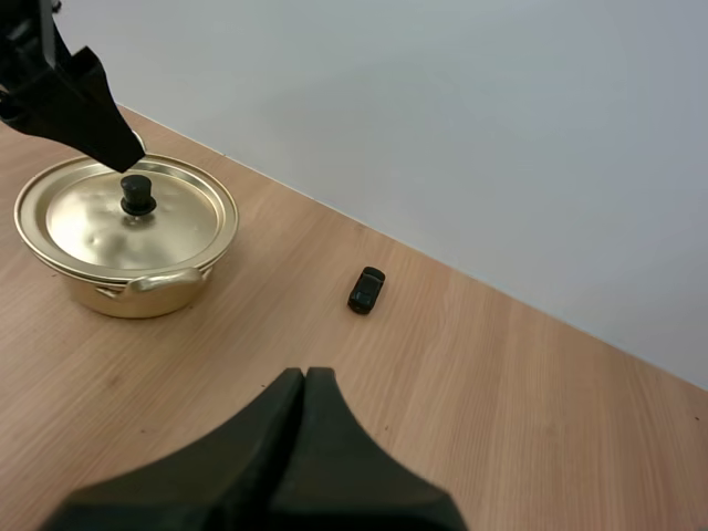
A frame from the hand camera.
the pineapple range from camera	pineapple not found
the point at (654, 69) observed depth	35.7cm
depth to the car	45.4cm
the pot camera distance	34.2cm
